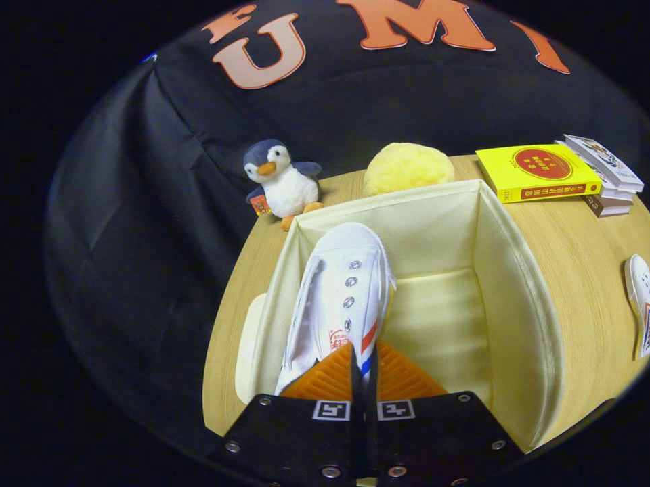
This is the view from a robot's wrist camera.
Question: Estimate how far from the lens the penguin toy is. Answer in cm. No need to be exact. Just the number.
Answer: 46

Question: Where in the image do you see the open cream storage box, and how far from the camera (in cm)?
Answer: (x=504, y=284), 14 cm

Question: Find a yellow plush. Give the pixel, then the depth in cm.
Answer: (x=407, y=166), 32 cm

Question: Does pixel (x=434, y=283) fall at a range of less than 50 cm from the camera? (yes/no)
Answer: Yes.

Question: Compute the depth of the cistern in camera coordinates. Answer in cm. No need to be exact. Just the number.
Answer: Not in frame.

